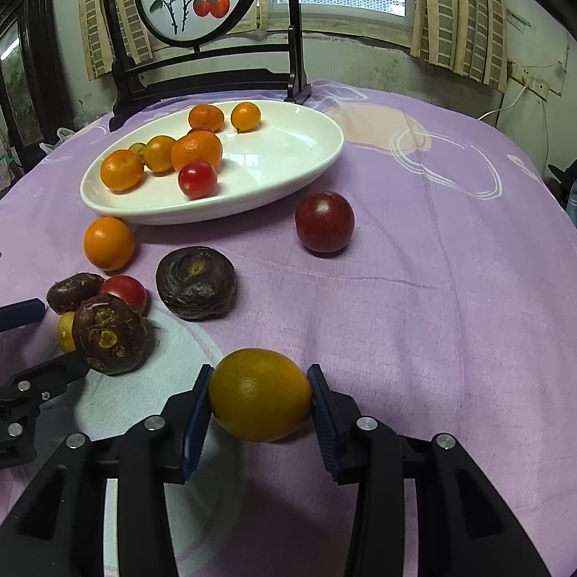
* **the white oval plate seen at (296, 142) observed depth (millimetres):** 250
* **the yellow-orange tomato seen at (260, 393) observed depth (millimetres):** 92
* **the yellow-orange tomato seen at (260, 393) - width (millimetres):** 39
